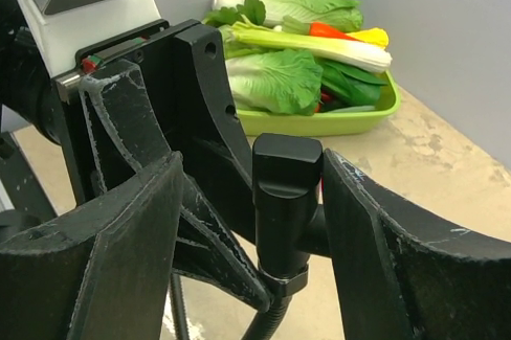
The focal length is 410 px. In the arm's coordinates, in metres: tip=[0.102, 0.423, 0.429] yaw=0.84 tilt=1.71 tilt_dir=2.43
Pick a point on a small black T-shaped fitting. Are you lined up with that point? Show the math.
Small black T-shaped fitting: at (286, 161)
Going straight down, the gripper lands at: (234, 225)
Gap right in the image ≈ 0.012 m
Gap up in the image ≈ -0.004 m
Image right, in the arm's axes = (cos(yaw), sin(yaw)) = (cos(0.84), sin(0.84)) = (0.667, 0.745)
Image up, in the arm's axes = (-sin(yaw), cos(yaw)) = (-0.745, 0.667)
Move = gap right × image right + gap up × image up = 0.012 × (0.667, 0.745) + (-0.004) × (-0.745, 0.667) = (0.011, 0.006) m
New position = tip + move = (0.102, 0.423) + (0.011, 0.006) = (0.113, 0.429) m
Length of the move = √(0.011² + 0.006²) = 0.013 m
Lined up (within 0.02 m)? 0.013 < 0.02, so yes
